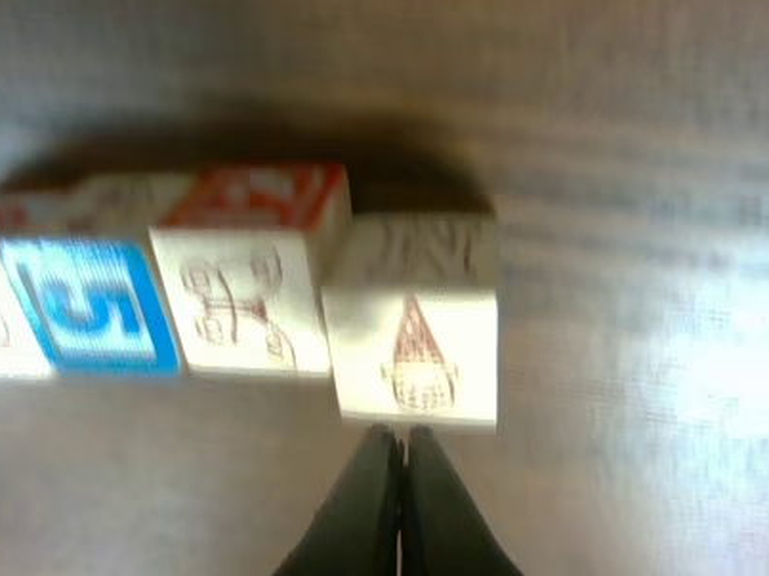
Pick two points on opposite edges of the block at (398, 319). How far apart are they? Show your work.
Physical size ≈ 2.9 cm
Opposite edges: (327, 319), (497, 319)
Size in the image = 497 - 327 = 170 px
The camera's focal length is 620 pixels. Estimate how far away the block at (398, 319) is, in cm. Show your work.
Distance = focal length · physical size / size in the image = 620 · 2.9 / 170 = 10.6 cm
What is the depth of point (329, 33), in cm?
11.6
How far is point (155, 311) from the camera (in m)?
0.115
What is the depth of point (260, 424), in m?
0.168
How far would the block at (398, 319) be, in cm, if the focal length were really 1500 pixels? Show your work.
Distance = focal length · physical size / size in the image = 1500 · 2.9 / 170 = 25.6 cm
